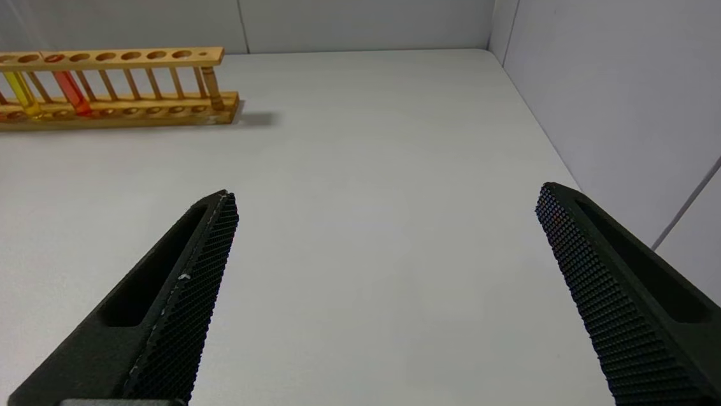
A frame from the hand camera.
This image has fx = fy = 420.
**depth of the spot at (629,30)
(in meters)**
0.354 m

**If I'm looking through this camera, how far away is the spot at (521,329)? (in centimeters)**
27.3 cm

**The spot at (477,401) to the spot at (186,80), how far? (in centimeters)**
58.3 cm

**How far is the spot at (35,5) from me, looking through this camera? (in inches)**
25.8 in

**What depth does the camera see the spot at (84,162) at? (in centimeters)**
44.3 cm

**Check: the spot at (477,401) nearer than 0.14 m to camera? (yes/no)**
no

